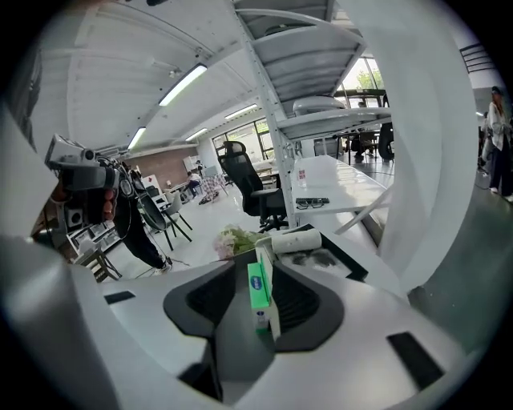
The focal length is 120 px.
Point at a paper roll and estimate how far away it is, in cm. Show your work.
Pixel: (296, 239)
Edge pixels: (294, 232), (298, 252)
Span in the image = √((298 - 294)² + (252 - 232)²) = 20 px
Real span ≈ 3.5 cm
Distance from the camera = focal length · real span / span in the image = 120 · 3.5 / 20 = 21.0 cm
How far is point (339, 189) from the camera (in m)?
0.680
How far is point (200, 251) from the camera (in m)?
1.606
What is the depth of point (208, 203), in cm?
362.7
